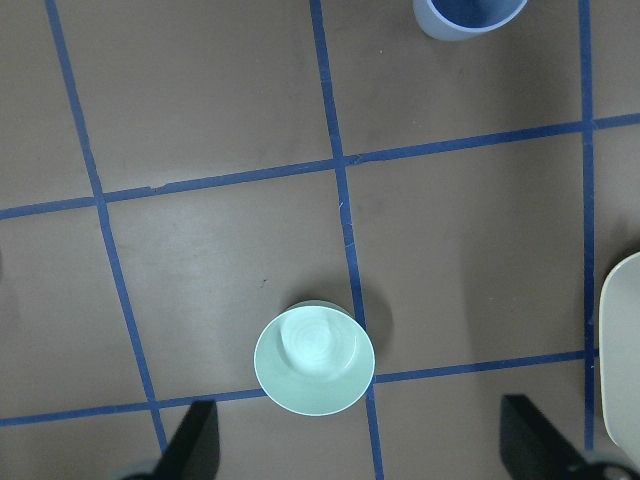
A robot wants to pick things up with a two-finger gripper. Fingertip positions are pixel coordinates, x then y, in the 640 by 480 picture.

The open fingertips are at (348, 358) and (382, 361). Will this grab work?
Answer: Yes

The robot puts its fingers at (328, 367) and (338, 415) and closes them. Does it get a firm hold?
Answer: Yes

